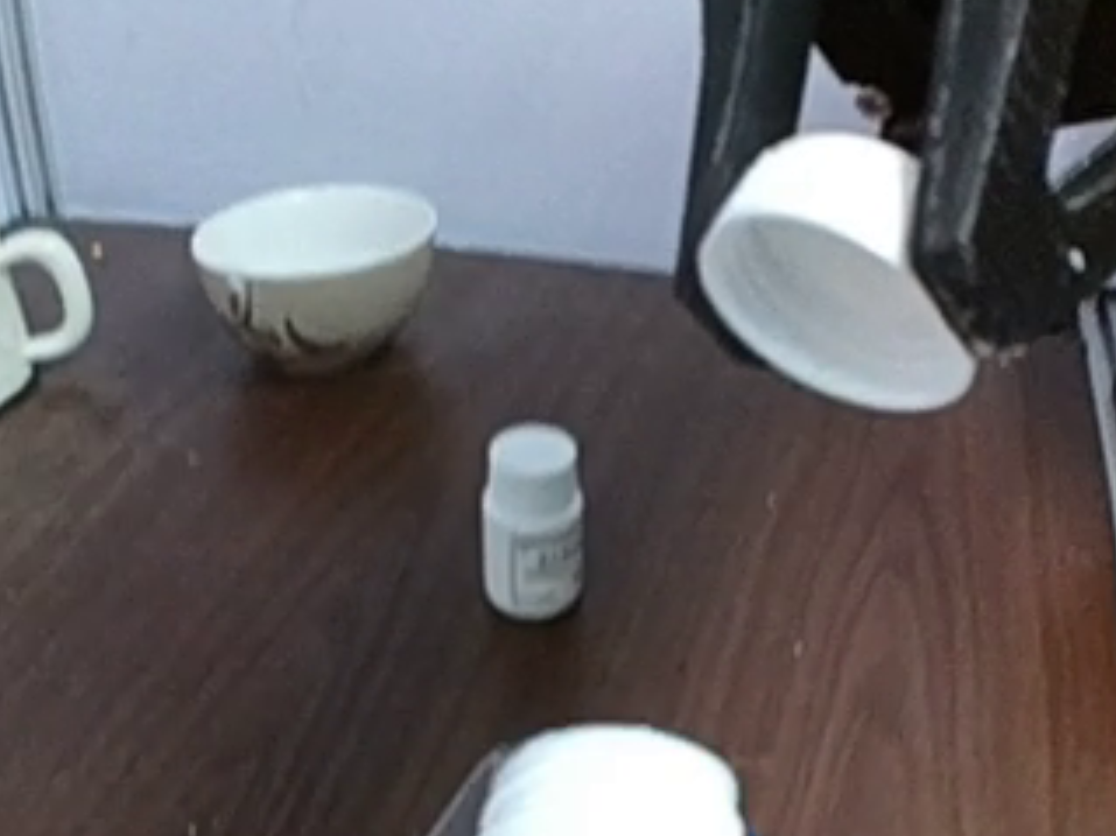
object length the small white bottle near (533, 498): 3 in
